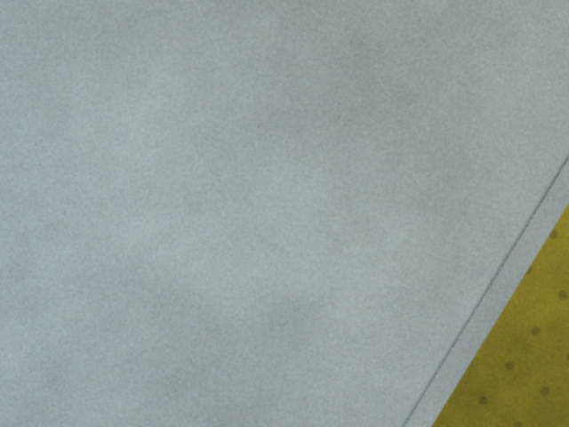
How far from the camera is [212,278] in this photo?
0.776ft

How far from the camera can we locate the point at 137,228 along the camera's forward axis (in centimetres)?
23.6

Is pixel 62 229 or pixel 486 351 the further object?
pixel 486 351

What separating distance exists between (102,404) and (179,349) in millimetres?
25

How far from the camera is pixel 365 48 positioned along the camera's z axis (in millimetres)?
233

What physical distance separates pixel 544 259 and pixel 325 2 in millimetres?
631

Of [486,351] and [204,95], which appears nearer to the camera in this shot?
[204,95]

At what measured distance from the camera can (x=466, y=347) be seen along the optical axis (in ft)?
0.777

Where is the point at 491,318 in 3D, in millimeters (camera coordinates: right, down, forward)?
(54, 28, 236)

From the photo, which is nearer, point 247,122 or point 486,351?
point 247,122

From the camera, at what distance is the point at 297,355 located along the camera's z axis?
0.238 m

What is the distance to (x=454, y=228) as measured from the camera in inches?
9.27

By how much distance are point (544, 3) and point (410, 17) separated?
3.5 centimetres

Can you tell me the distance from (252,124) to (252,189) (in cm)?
1.7

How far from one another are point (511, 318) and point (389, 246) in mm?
614

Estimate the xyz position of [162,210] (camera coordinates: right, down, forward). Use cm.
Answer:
(-3.2, -0.1, 23.6)

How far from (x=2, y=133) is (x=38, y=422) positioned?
0.252 ft

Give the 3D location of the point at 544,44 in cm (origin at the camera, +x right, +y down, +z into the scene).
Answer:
(6.7, -4.3, 23.3)

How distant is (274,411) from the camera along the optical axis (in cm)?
23.9

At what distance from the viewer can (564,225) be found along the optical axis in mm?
812

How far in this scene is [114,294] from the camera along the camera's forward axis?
0.777ft
